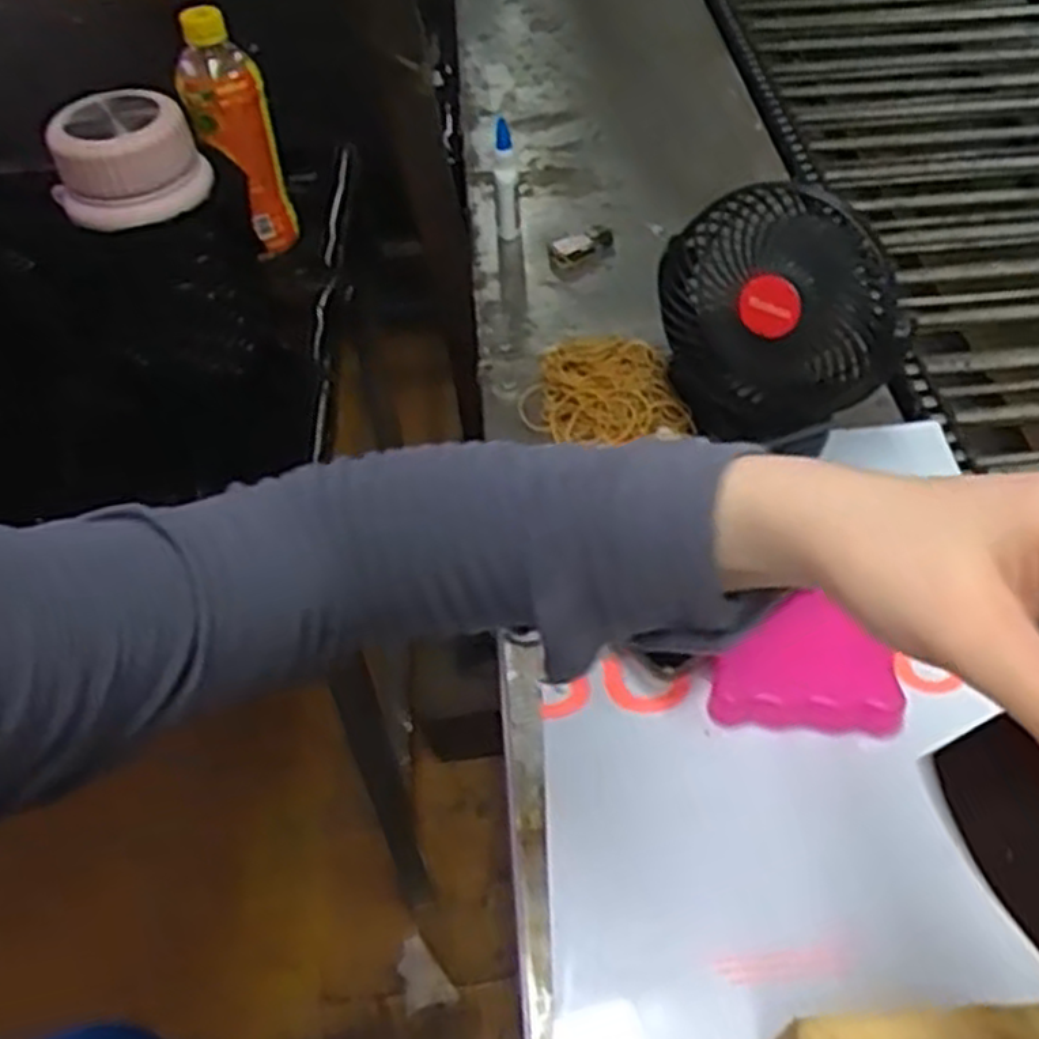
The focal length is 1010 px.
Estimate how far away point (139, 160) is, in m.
0.642
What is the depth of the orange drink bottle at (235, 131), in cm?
83.8
